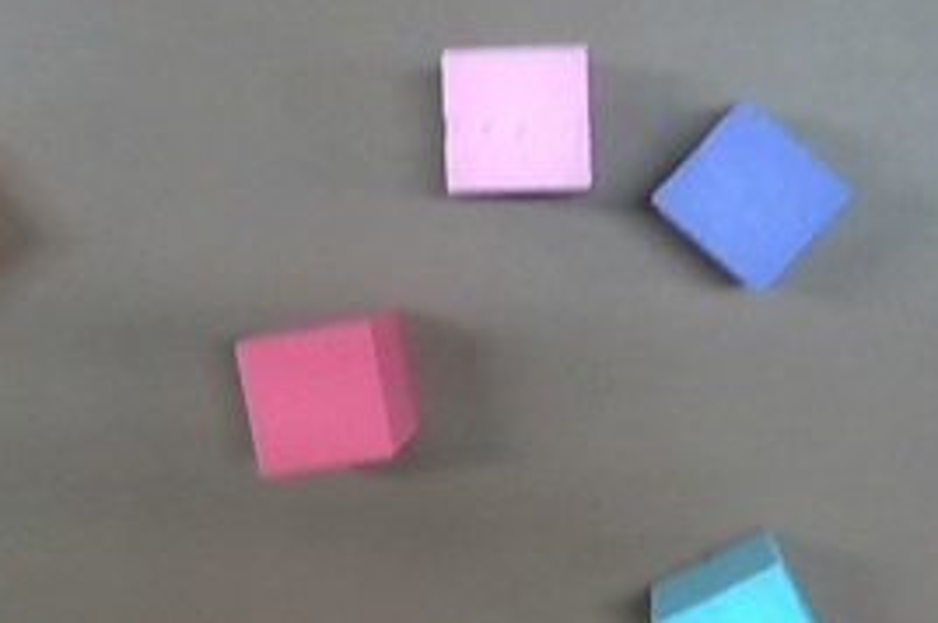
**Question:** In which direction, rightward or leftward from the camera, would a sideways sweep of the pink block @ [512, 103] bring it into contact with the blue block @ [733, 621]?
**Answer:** rightward

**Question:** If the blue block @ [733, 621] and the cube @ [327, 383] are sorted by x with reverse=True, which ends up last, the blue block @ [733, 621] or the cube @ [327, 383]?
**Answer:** the cube

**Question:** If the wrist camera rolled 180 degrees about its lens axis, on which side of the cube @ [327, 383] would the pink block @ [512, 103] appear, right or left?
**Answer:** left

